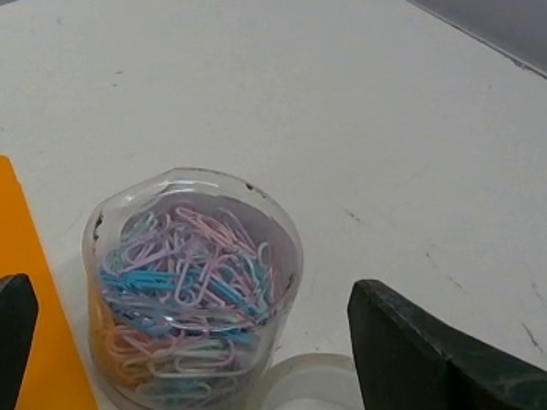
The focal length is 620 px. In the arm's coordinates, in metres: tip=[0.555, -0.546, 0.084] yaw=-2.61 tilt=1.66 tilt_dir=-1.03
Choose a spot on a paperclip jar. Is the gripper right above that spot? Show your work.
Paperclip jar: at (194, 256)
Where the gripper would land: (185, 316)
Offset right in the image ≈ 0.002 m
Offset up in the image ≈ 0.017 m
Image right, in the arm's axes = (cos(yaw), sin(yaw)) = (cos(-2.61), sin(-2.61)) = (-0.862, -0.507)
Image up, in the arm's axes = (-sin(yaw), cos(yaw)) = (0.507, -0.862)
Move = offset right × image right + offset up × image up = 0.002 × (-0.862, -0.507) + 0.017 × (0.507, -0.862) = (0.007, -0.016) m
New position = tip + move = (0.555, -0.546) + (0.007, -0.016) = (0.562, -0.562) m
Distance to move = √(0.007² + (-0.016)²) = 0.017 m
Lined up (within 0.02 m)? 0.017 < 0.02, so yes
